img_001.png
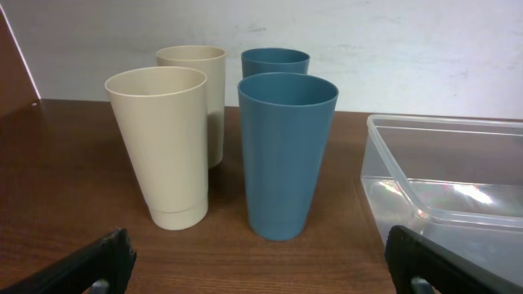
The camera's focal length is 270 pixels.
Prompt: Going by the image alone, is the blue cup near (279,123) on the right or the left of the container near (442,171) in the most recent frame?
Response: left

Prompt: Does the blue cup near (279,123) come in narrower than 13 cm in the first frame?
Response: Yep.

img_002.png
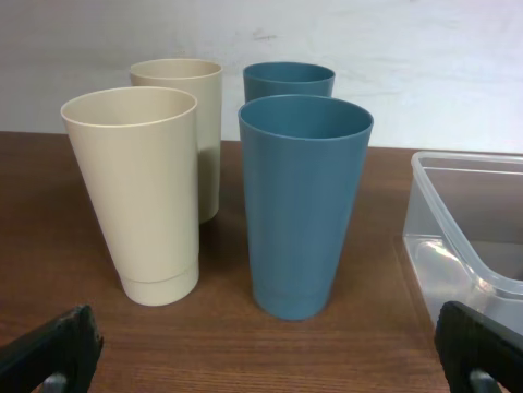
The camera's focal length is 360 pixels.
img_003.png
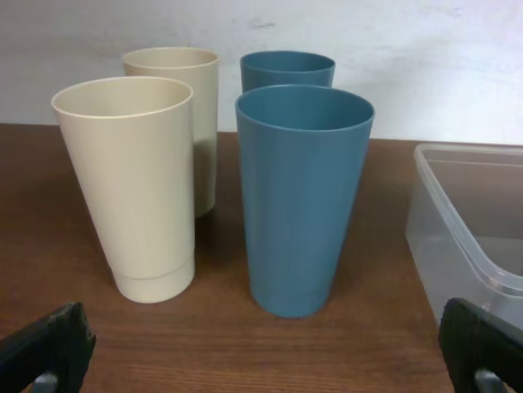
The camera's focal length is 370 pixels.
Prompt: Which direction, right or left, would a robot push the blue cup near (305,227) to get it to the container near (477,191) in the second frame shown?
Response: right

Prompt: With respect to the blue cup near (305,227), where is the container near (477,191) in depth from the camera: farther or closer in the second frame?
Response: farther

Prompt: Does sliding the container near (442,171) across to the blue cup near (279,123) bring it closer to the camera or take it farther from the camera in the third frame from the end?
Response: closer

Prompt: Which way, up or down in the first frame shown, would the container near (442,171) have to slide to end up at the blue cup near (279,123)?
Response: up

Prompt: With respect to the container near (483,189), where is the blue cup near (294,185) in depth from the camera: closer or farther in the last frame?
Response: closer

